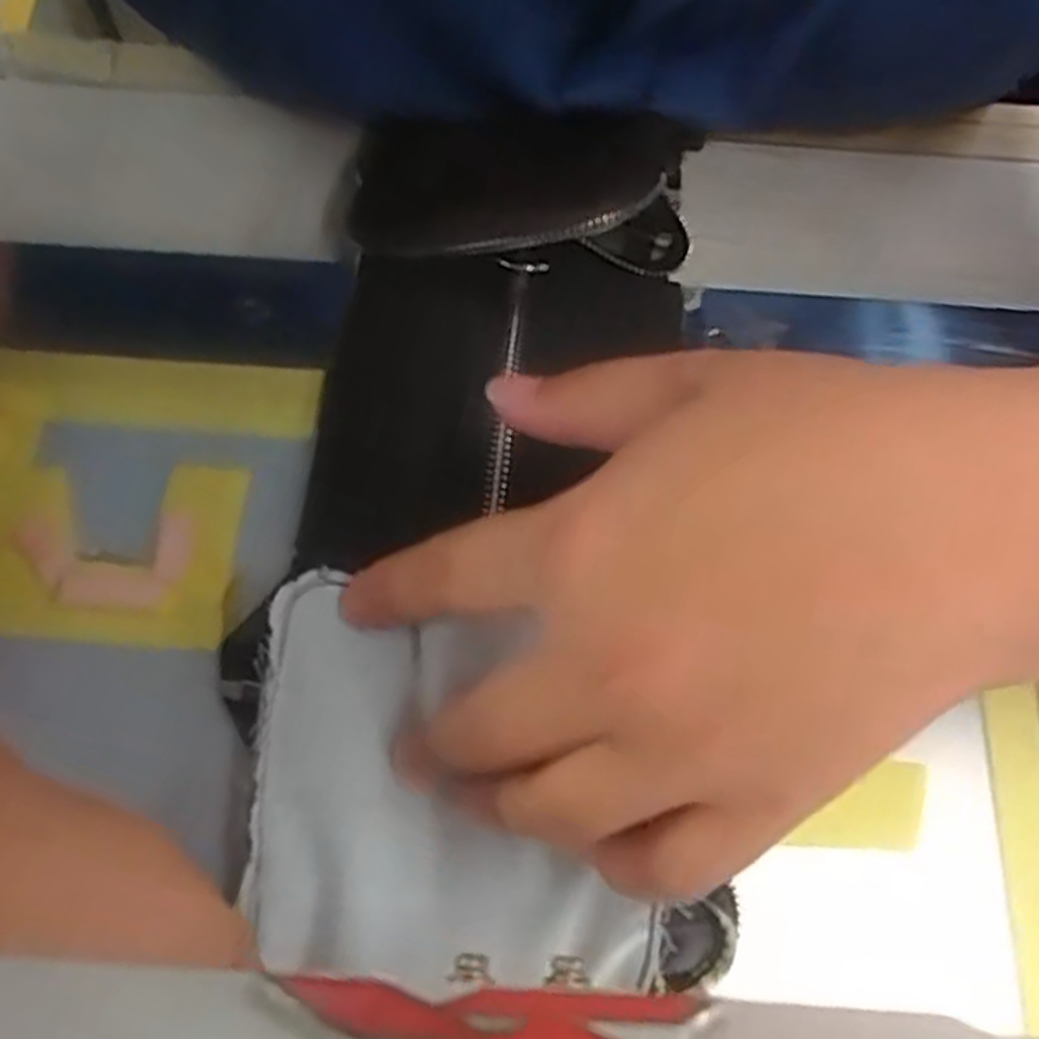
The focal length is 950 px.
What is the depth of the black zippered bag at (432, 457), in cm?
28.6
